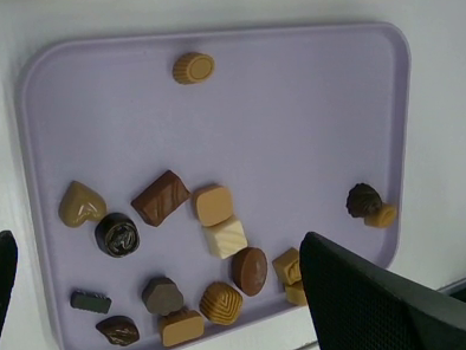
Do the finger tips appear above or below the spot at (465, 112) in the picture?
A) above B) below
B
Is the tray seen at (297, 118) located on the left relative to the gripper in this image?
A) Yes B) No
B
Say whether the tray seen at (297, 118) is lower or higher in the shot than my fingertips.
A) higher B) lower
A
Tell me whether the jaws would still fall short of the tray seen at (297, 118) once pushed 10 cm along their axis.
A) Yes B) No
A
